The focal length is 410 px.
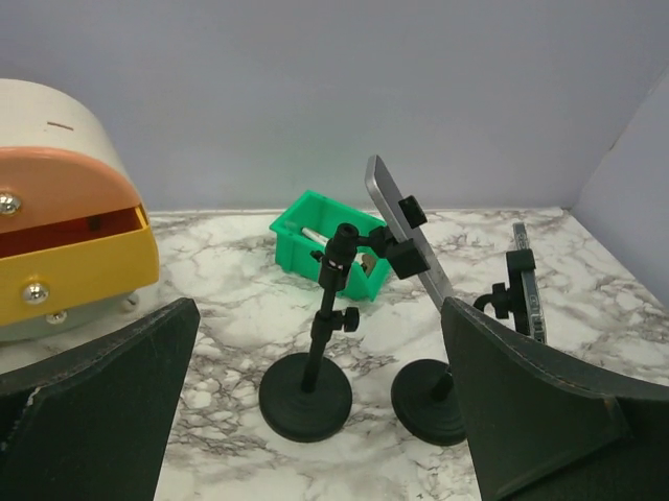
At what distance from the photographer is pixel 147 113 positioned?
0.59 metres

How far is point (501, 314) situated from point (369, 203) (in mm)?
465

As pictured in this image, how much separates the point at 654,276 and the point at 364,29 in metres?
0.71

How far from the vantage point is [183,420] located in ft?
1.49

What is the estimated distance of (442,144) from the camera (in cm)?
75.4

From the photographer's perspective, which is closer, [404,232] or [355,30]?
[404,232]

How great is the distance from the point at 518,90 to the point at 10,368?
846 mm

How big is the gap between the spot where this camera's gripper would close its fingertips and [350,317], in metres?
0.26

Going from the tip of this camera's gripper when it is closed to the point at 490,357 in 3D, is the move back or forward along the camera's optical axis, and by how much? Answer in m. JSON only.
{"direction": "back", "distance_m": 0.045}

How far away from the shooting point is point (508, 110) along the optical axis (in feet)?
2.41

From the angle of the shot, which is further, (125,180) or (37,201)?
(125,180)

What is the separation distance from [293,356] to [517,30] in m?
0.60

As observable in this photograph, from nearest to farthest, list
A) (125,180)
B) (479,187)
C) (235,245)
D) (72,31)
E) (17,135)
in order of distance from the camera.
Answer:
(17,135), (125,180), (72,31), (235,245), (479,187)

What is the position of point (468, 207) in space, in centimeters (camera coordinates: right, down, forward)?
(28.2, -10.5, 88.3)

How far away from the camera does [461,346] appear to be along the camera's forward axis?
127 millimetres

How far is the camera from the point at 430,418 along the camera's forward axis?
489 mm

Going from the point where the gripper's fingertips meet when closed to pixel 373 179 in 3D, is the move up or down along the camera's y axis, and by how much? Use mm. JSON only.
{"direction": "up", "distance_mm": 70}

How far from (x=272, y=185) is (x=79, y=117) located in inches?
12.84

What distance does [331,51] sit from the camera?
0.59 m

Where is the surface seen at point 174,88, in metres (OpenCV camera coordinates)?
(-0.232, -0.237, 0.575)

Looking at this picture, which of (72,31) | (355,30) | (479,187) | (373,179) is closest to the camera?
(373,179)

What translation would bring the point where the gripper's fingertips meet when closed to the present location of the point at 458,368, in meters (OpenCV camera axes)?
(0.045, 0.018, -0.018)

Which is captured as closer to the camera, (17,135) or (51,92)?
(17,135)

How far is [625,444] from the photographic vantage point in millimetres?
57

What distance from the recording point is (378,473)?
0.45m

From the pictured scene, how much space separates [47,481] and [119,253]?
14.97 inches

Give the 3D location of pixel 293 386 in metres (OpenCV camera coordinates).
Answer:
(-0.053, 0.155, 0.484)
